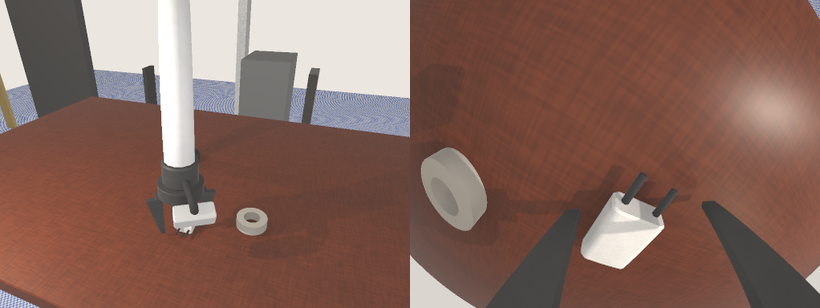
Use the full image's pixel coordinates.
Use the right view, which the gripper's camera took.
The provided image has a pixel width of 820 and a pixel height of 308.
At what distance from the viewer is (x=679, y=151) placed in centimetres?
8.7

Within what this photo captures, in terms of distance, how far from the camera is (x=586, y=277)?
0.133 metres

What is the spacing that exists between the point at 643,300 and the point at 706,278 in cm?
7.4

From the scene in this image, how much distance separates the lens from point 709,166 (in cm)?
9.0

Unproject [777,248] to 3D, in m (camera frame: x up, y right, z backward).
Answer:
(-0.109, 0.191, -0.127)

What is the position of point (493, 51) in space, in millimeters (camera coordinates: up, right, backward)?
(54, -64, -69)

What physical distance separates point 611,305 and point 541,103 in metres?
0.221

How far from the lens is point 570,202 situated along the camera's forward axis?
100 mm

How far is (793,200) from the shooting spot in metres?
0.100

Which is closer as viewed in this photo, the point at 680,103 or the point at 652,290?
the point at 680,103

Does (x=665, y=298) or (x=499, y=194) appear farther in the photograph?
(x=665, y=298)

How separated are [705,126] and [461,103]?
14.0 centimetres

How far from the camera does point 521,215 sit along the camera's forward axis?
0.349ft

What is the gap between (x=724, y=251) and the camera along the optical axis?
119 mm

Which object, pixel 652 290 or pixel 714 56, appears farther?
pixel 652 290

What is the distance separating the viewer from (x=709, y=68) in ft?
0.232
